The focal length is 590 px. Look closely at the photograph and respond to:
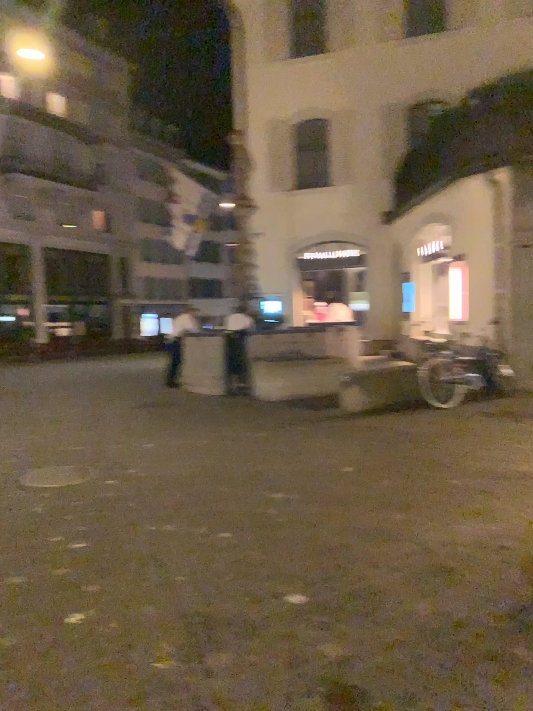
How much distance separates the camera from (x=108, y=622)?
2.99 metres

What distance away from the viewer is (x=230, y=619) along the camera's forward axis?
2.97 metres

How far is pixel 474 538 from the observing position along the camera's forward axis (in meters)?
3.66

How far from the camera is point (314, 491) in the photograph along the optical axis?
470cm

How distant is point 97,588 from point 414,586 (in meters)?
1.76

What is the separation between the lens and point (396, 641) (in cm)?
268

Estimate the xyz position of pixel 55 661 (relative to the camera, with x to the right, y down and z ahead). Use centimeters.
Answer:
(-95, 142, 267)

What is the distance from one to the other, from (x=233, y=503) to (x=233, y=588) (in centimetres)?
136

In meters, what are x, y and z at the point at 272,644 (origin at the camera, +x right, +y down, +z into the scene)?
(0.03, 1.37, 2.73)

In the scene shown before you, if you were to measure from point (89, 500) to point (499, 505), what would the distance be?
3.20 m

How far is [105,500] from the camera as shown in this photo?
488 centimetres

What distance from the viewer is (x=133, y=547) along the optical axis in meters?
3.92

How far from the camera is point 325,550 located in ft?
12.0

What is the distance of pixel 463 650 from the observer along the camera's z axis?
2582 millimetres

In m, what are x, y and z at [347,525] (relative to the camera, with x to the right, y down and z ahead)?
(0.56, 1.21, 4.02)
